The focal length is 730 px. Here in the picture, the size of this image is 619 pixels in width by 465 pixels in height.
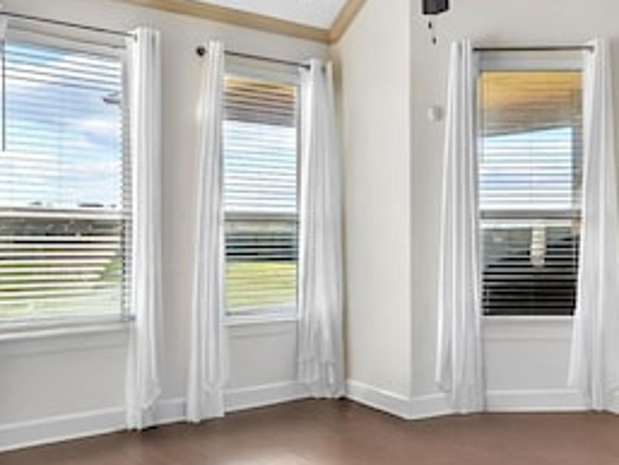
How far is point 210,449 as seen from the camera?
15.4 feet

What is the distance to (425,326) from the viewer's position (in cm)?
513

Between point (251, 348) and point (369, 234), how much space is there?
1244 millimetres

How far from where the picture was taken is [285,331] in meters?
5.82

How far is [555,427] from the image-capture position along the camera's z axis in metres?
4.58

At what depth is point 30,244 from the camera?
16.4 feet

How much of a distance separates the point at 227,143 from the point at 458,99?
5.81 feet

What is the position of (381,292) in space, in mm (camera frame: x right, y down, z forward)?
(568, 452, 5430)

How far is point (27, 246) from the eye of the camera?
16.3ft

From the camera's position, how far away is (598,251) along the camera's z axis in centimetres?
463

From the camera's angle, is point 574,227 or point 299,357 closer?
point 574,227

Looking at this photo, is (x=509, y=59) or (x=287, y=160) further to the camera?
(x=287, y=160)

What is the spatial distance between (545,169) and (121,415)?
337cm

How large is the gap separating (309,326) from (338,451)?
1.43m

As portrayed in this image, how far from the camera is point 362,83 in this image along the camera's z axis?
567 cm

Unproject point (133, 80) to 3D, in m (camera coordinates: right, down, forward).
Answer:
(-1.12, -1.01, 5.21)

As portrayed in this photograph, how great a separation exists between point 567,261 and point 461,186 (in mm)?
936

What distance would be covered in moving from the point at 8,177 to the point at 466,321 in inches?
120

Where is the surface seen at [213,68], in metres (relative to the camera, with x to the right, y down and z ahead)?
(-0.63, -1.16, 5.41)

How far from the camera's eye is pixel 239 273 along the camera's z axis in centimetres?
567

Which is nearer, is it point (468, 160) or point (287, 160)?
point (468, 160)
